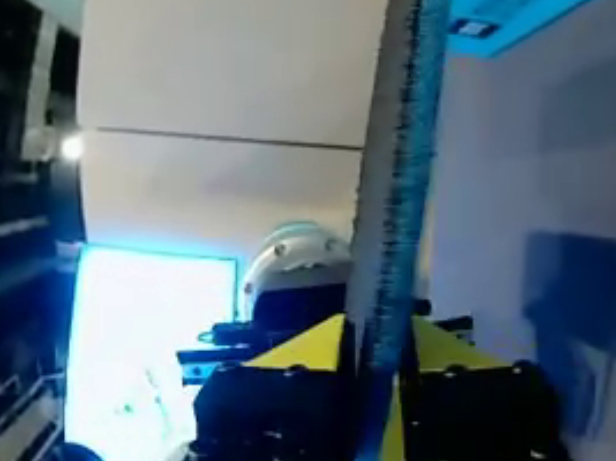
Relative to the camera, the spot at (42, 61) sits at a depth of 525.5 cm.
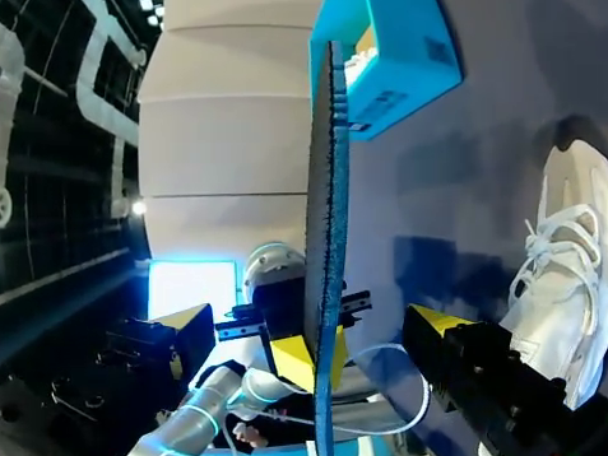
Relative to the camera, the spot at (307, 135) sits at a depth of 176.0 cm.
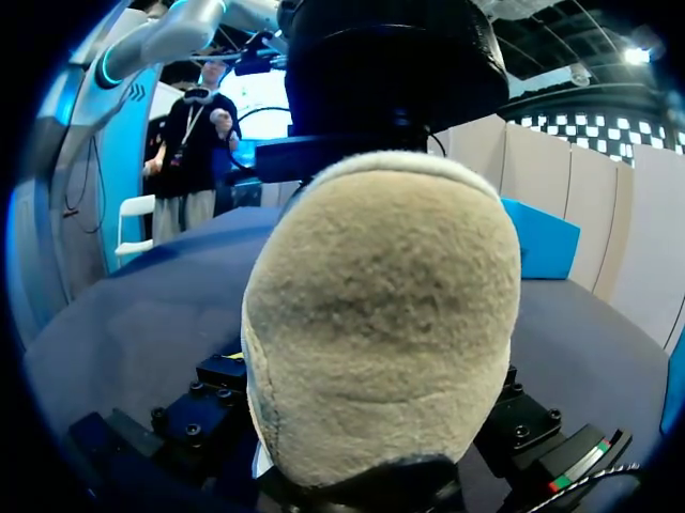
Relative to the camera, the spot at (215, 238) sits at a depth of 37.6 cm.
